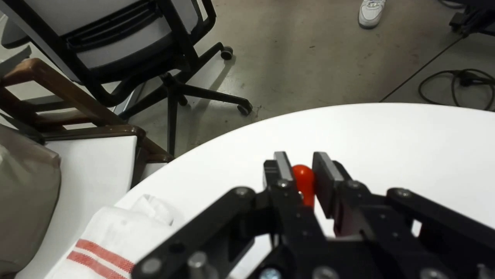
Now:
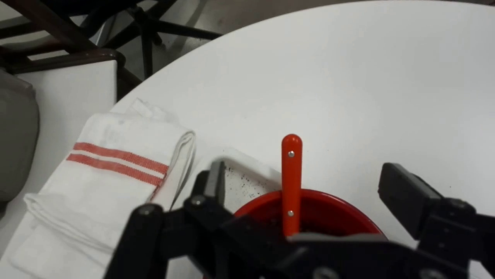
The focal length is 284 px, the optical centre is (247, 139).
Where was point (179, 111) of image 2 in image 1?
[184, 207]
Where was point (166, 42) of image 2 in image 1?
[192, 102]
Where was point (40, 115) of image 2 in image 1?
[61, 184]
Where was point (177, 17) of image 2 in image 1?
[203, 80]
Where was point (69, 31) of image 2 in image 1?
[97, 108]
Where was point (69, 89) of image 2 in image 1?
[91, 160]
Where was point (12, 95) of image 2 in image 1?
[39, 165]
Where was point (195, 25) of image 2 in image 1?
[218, 88]
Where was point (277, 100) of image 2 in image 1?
hidden
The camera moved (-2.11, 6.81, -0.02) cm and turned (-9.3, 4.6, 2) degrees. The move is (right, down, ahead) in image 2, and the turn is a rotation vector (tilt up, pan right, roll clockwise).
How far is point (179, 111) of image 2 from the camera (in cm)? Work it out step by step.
In image 1: (184, 207)
Lens distortion: small
Without the rotation = (184, 207) rotated by (9.3, -4.6, -2) degrees = (163, 163)
Disparity in y = 163 - 111 = 52 px
Pixels from centre = 163 - 139 = 24 px
Depth = (focal length * move down - pixels from centre * move ahead) / disparity = (284 * 6.81 - 24 * (-0.02)) / 52 = (1934.04 - (-0.48)) / 52 = 1934.52 / 52 = 37.2 cm
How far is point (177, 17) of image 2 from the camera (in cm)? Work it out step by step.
In image 1: (203, 80)
Lens distortion: small
Without the rotation = (203, 80) rotated by (9.3, -4.6, -2) degrees = (173, 30)
Disparity in y = 30 - 17 = 13 px
Pixels from centre = 30 - 139 = -109 px
Depth = (focal length * move down - pixels from centre * move ahead) / disparity = (284 * 6.81 - (-109) * (-0.02)) / 13 = (1934.04 - 2.18) / 13 = 1931.86 / 13 = 148.6 cm
